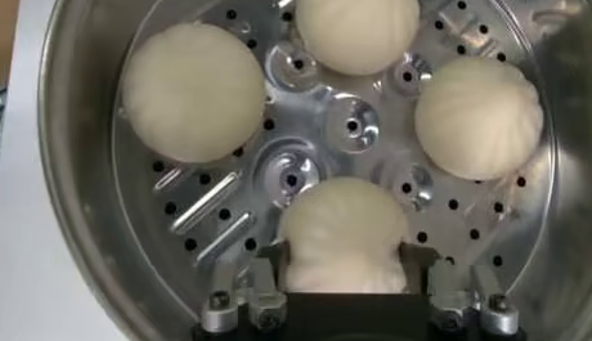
point (313, 326) or point (582, 85) in front: point (313, 326)
point (22, 189) distance from viewpoint: 38 cm
3D distance between point (582, 85) and point (496, 133): 6 cm
shallower of point (130, 147) and point (59, 214): point (59, 214)
point (165, 287) distance to camera: 23 cm
depth to point (496, 133): 22 cm
